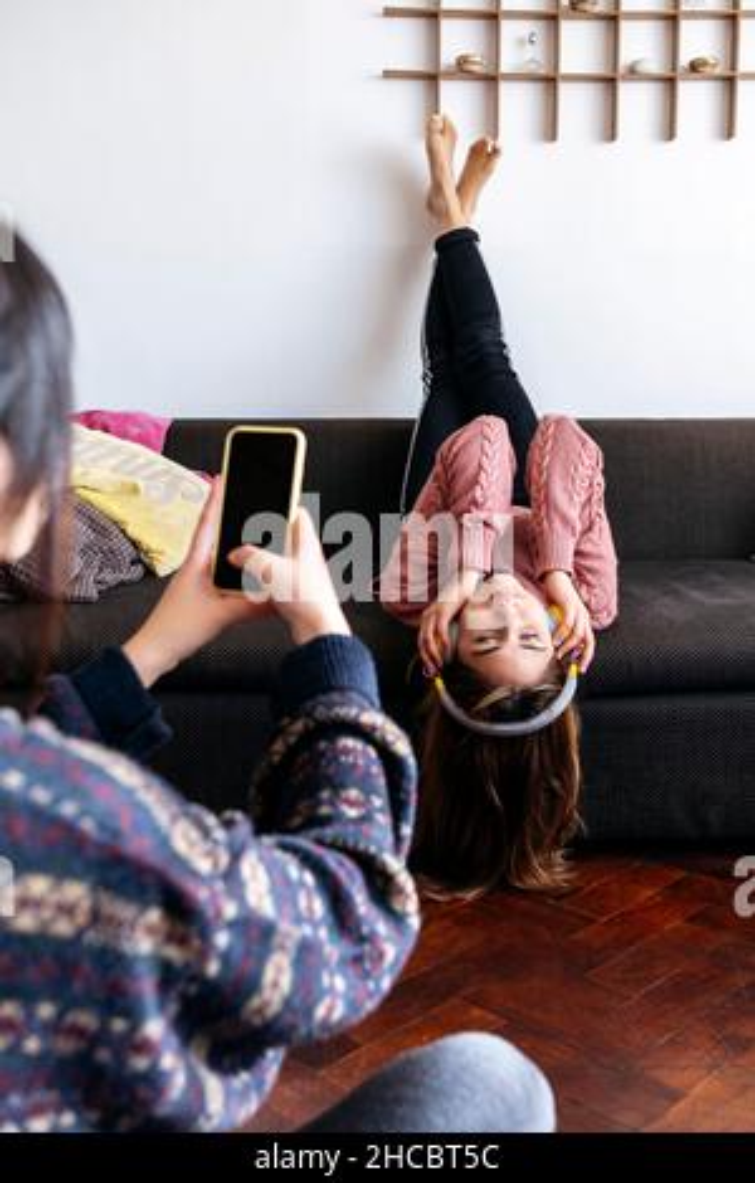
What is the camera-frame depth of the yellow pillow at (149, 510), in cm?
228.5
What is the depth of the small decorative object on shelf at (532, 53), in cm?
266.0
